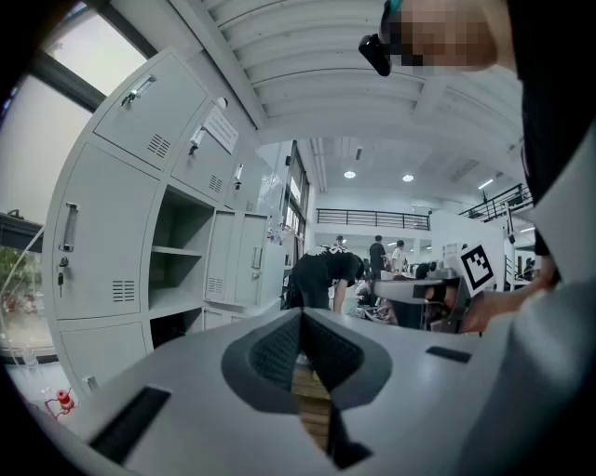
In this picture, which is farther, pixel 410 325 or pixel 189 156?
pixel 189 156

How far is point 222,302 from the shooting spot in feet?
1.784

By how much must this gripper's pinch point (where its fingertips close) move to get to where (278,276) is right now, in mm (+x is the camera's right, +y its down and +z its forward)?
(-190, 304, 1173)

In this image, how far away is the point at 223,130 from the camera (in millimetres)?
549

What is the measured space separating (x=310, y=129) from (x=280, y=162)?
1.144 metres

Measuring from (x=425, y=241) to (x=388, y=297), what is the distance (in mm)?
8006

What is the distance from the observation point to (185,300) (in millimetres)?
470

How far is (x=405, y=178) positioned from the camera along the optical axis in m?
4.991

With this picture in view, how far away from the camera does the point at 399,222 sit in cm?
588.7

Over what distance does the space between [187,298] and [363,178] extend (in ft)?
22.968

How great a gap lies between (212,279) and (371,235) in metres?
6.587

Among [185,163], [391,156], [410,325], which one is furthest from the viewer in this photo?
[391,156]

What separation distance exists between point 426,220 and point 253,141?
315.51 inches

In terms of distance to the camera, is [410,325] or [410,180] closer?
[410,325]

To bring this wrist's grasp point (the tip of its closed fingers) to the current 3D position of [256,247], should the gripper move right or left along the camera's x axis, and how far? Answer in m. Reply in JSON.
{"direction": "left", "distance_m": 0.193}

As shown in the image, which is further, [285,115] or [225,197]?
[285,115]

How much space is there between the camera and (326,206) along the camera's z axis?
6612mm

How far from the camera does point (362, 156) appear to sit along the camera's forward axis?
14.936 ft

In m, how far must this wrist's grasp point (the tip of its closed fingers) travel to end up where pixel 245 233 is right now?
0.562

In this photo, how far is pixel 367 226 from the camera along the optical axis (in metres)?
6.089

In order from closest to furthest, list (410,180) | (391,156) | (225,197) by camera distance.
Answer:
1. (225,197)
2. (391,156)
3. (410,180)

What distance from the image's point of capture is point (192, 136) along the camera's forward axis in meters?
0.401

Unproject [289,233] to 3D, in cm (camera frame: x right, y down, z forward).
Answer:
(-16.5, -8.5, 250.7)

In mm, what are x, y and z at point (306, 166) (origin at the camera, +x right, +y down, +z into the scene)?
(338, -2868, 5248)

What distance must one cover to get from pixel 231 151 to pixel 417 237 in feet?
25.566

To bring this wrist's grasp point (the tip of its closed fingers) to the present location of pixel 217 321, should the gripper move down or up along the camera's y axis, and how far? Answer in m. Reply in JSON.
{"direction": "down", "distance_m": 0.367}

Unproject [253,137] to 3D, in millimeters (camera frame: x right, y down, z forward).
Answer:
(-572, -1308, 1535)
